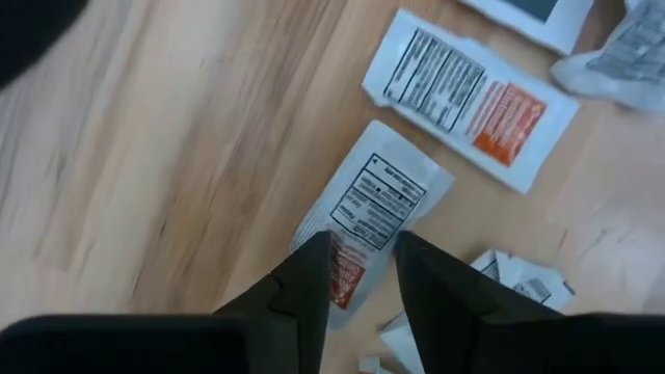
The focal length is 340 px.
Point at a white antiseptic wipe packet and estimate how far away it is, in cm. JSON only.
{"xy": [488, 109], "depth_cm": 9.2}
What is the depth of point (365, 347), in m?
0.106
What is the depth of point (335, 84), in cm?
9.1
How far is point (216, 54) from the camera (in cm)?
8.8
